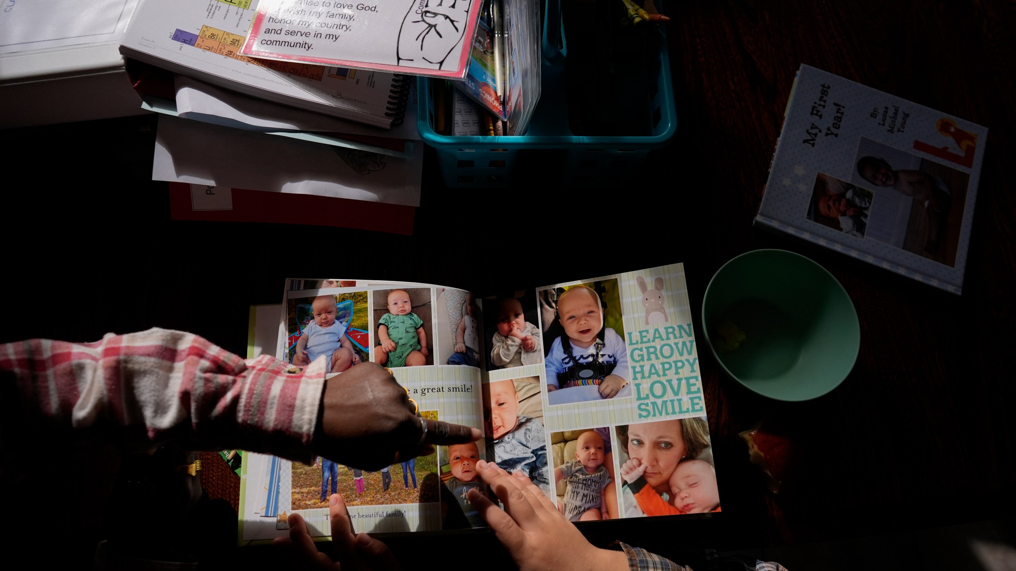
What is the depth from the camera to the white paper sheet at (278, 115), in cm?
62.5
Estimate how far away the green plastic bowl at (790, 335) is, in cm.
67.5
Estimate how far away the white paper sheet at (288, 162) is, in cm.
68.1
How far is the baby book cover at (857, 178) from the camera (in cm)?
74.1
